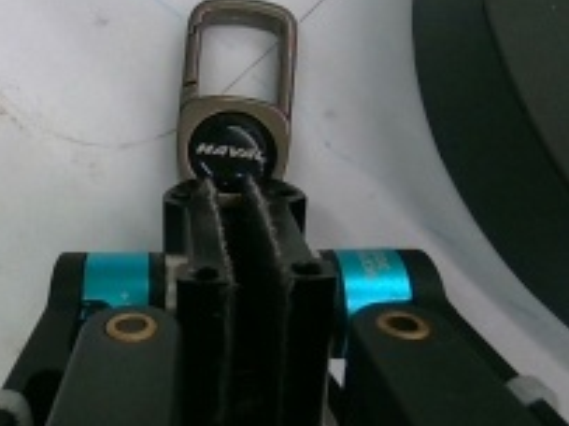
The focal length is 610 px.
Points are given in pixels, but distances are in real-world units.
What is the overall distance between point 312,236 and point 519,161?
37 mm

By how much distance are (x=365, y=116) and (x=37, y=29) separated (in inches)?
2.69

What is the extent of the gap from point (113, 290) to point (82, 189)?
38 mm

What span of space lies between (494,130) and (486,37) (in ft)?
0.05

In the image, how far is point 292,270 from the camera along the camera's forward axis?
0.258 feet

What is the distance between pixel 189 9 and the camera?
124 millimetres

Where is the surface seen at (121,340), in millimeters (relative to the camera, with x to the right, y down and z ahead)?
(-18, 14, 67)

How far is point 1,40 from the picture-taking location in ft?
0.38

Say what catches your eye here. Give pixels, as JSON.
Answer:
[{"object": "metal key-ring clasp", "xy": [239, 91]}]

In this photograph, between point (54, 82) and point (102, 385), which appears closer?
point (102, 385)

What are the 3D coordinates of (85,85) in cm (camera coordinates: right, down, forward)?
(-4.0, -2.6, 11.7)

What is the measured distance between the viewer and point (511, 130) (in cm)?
10.1

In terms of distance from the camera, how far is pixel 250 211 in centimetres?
9.1

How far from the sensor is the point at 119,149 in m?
0.12

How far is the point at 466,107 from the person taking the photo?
110 millimetres

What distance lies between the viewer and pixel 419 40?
0.410ft

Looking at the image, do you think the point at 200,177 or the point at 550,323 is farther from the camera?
the point at 550,323

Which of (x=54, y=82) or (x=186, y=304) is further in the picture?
(x=54, y=82)
